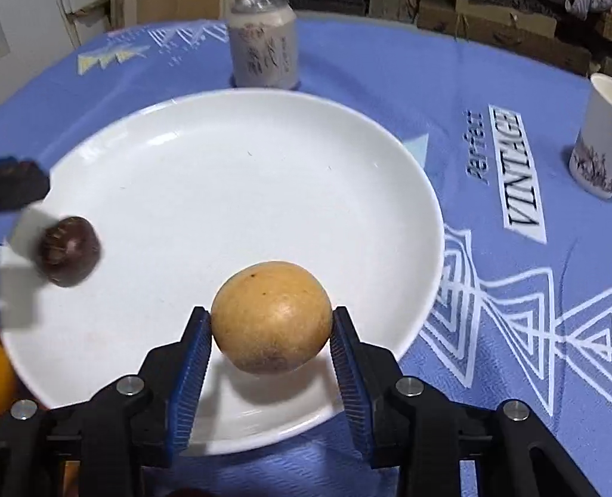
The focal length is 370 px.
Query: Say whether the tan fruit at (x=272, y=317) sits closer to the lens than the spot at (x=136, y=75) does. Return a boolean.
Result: true
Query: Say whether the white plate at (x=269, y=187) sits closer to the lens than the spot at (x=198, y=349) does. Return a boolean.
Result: false
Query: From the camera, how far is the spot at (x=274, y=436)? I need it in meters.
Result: about 0.117 m
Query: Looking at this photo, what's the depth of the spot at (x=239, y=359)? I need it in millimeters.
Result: about 109 mm
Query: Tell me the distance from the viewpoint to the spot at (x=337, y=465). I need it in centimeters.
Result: about 14.1 cm
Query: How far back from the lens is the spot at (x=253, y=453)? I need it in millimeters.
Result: about 145 mm
